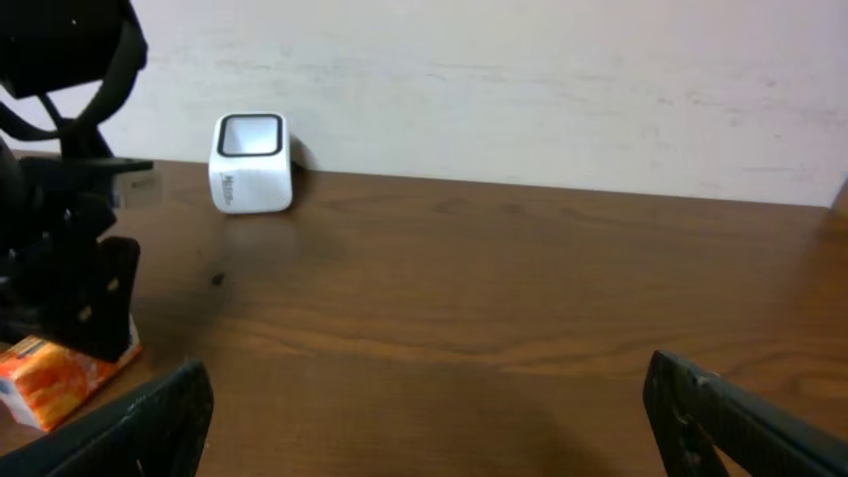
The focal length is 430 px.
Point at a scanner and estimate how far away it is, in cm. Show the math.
Position in the image: (253, 163)
Edges: (208, 165), (291, 161)
Apparent size = sqrt((291 - 208)^2 + (165 - 161)^2) = 83 px
Actual size ≈ 8.9 cm
Distance = focal length * actual size / apparent size = 430 * 8.9 / 83 = 46.1 cm
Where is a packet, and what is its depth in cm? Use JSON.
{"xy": [60, 375], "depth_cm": 25.6}
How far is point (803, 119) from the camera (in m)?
0.536
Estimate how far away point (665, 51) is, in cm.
50.8
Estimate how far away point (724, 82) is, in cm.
52.1
